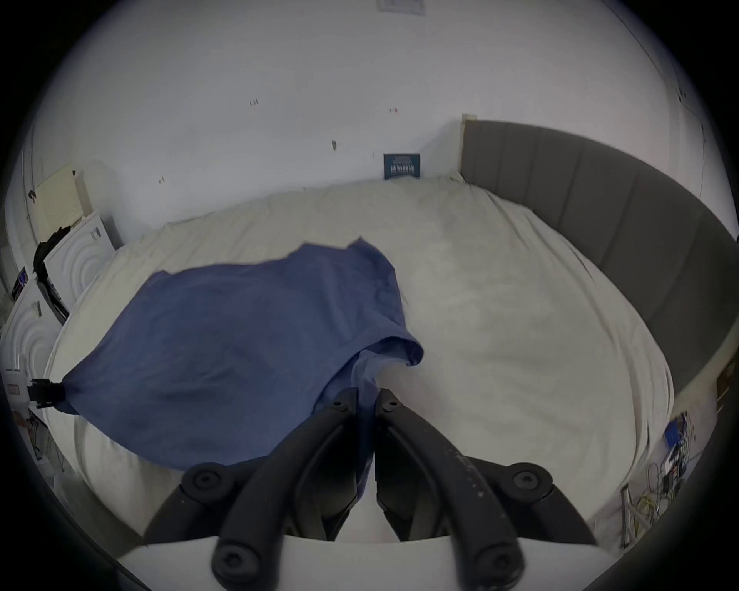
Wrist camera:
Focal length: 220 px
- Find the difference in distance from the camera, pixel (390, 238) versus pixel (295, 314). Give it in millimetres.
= 159
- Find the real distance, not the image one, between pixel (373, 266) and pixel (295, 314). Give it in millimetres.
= 141
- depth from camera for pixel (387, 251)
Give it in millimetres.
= 406
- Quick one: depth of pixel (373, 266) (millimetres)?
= 340
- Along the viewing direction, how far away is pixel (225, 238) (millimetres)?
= 531
